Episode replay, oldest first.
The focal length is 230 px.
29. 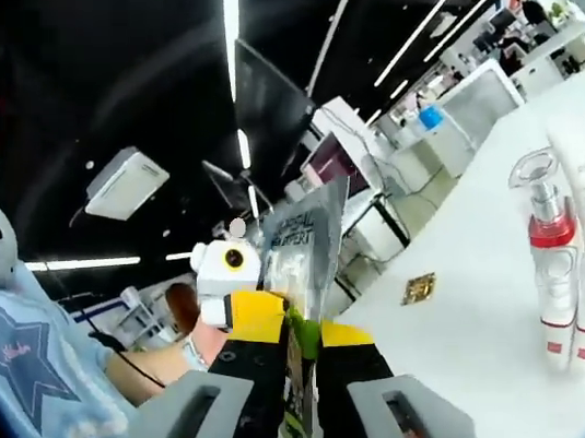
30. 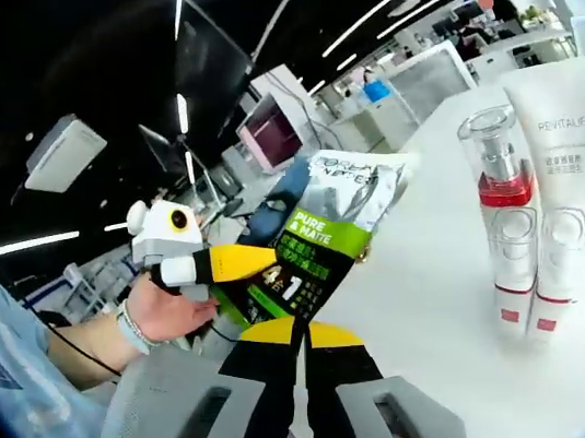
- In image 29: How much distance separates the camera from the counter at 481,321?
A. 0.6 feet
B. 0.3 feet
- A
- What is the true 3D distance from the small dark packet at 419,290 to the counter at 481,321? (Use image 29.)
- 0.5 feet
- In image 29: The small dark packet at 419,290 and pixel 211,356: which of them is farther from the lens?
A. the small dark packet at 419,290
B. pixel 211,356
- A
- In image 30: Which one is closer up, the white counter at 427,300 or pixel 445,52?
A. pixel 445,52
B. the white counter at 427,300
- B
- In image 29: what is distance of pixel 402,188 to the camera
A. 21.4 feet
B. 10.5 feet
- B
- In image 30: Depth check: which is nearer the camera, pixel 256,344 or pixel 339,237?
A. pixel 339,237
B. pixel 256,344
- B
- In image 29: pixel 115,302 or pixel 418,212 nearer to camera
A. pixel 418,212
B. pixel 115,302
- A
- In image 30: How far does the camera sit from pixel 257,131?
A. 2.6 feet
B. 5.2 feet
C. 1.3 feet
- A
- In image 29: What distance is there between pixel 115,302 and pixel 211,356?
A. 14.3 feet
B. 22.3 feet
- A
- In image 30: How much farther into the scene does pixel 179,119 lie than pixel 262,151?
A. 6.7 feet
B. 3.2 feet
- A
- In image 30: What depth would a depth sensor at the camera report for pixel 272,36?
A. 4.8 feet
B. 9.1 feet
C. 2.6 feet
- B
